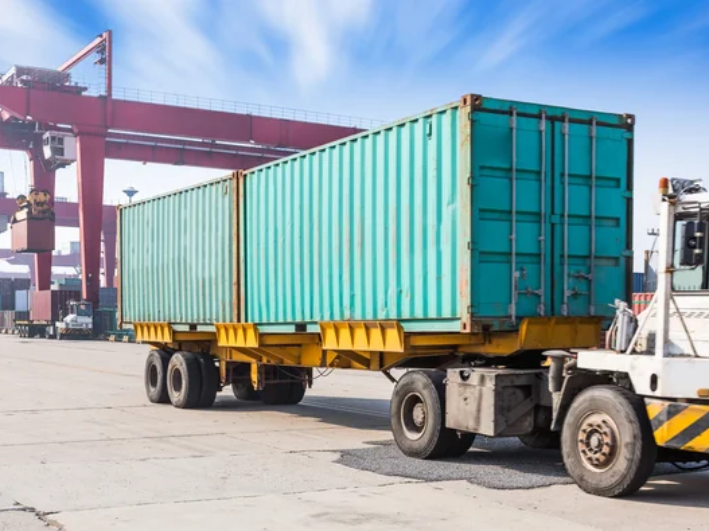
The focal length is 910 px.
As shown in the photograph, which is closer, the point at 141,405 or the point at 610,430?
the point at 610,430

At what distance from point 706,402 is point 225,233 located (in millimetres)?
8818

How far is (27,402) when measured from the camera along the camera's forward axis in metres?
15.9

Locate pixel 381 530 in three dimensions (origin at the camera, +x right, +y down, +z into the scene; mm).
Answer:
(196, 1932, 6611)

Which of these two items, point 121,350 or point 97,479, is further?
point 121,350

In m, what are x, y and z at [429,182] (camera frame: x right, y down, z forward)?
(0.83, -0.92, 9.99)

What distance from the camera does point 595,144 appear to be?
33.7 ft

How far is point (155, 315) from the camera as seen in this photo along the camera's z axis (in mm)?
17001

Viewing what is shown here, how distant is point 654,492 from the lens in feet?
27.0

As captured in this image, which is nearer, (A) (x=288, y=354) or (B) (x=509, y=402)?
(B) (x=509, y=402)

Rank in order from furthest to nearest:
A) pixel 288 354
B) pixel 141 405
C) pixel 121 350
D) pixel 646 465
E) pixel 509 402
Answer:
pixel 121 350 > pixel 141 405 > pixel 288 354 > pixel 509 402 > pixel 646 465

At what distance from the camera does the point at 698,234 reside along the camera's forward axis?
22.8 ft

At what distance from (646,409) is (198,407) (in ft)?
30.2

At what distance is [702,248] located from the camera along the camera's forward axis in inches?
275

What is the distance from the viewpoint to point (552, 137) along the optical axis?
1001 centimetres

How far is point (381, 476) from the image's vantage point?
346 inches

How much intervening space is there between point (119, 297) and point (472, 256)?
1121cm

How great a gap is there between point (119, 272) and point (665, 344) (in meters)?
13.5

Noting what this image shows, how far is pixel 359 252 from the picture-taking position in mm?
11277

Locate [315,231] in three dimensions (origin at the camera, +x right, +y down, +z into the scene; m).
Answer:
(-0.52, -0.45, 12.15)

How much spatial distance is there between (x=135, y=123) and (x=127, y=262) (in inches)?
1209

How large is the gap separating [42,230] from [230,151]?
11.7m

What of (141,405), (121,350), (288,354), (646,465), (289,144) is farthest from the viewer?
(289,144)
